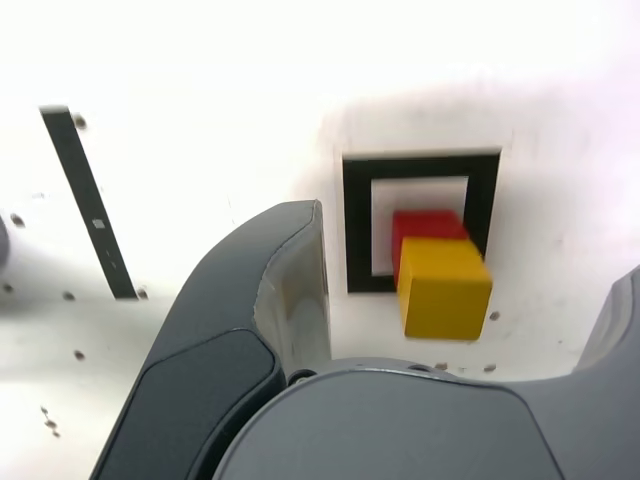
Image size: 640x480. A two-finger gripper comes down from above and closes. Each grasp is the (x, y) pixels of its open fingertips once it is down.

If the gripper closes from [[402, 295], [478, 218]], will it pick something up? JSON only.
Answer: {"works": false, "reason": "finger_hits_object"}

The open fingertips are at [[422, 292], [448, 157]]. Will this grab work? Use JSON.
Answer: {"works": false, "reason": "finger_hits_object"}

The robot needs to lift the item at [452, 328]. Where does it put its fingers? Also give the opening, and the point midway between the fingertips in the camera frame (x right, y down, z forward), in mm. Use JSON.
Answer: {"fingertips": [[383, 256], [494, 261]], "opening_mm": 62, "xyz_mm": [69, 11, 221]}

